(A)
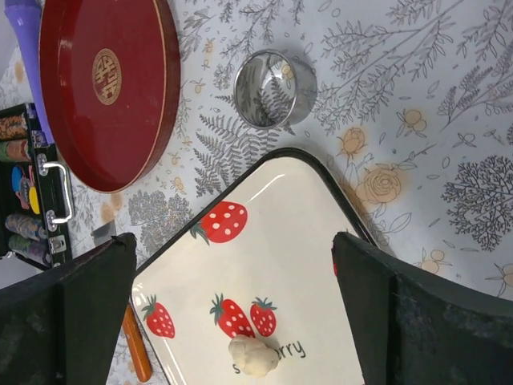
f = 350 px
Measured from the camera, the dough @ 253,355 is 331 mm away.
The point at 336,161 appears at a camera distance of 281 mm.
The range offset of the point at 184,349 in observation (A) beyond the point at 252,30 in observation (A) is 134 mm.
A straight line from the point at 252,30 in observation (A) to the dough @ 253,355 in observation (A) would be 300 mm long.
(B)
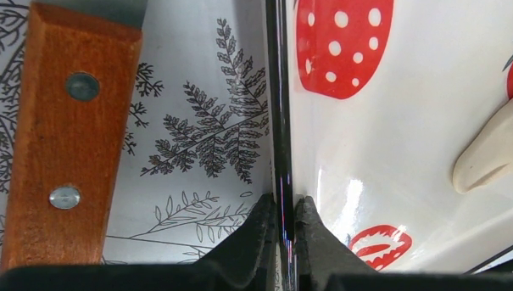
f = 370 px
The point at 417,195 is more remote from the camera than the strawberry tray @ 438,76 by 39 mm.
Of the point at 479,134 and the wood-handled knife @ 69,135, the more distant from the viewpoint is the point at 479,134.
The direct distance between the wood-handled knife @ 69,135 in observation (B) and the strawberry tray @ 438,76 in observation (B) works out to 138 mm.
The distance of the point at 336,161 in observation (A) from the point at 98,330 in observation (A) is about 220 mm.
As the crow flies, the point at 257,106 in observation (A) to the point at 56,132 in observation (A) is 373 mm.
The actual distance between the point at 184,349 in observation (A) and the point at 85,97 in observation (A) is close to 376 mm.
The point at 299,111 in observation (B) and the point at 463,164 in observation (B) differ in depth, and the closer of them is the point at 299,111 in observation (B).
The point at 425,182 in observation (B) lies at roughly 186 mm from the camera.
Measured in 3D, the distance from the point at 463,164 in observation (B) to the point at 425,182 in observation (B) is 24 mm.
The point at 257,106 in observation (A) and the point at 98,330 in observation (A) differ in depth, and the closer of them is the point at 98,330 in observation (A).
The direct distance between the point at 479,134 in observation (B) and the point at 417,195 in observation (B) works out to 46 mm.
